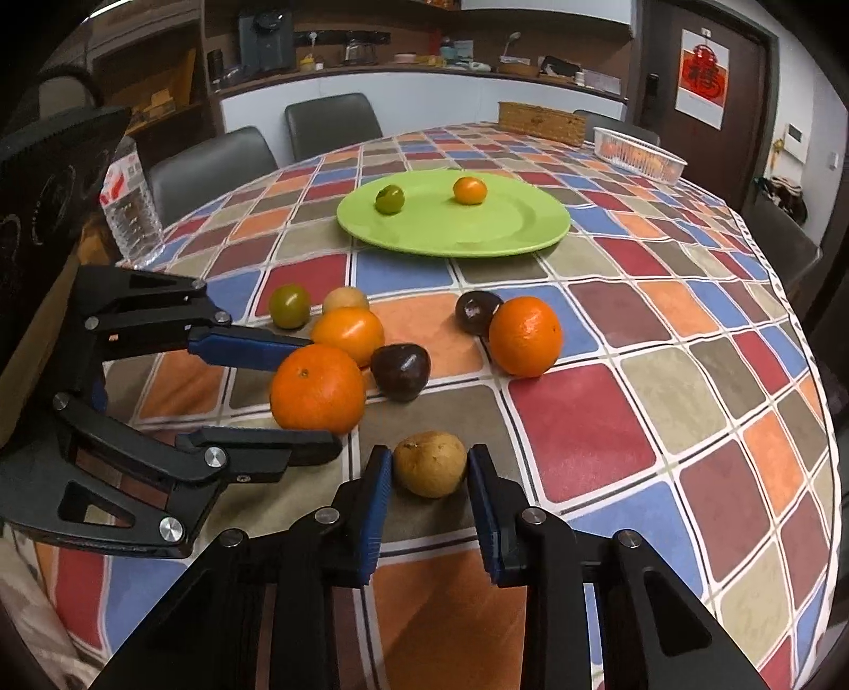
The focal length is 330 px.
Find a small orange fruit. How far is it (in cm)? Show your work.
Position in the image: (526, 334)
Edge pixels: (525, 296), (525, 377)
Size in the image = 377 - 296 = 81 px
Actual size ≈ 3.9 cm
Distance = focal length × actual size / size in the image = 330 × 3.9 / 81 = 15.9 cm
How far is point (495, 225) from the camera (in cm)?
27.8
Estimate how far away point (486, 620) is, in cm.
9.3
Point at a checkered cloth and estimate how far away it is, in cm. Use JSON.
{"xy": [676, 420], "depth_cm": 14.6}
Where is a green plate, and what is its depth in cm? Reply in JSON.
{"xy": [517, 219], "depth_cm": 28.7}
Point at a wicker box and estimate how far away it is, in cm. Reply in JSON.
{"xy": [520, 118], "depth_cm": 72.0}
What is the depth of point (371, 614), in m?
0.095
